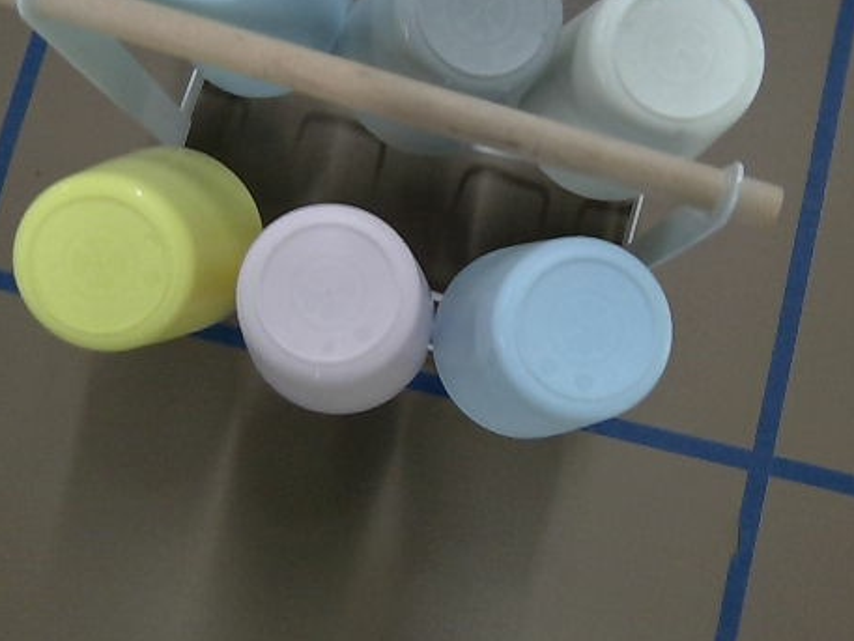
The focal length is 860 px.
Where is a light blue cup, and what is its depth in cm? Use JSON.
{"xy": [552, 329], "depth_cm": 26.3}
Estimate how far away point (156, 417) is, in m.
0.418
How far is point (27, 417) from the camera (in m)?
0.419
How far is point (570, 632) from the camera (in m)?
0.403
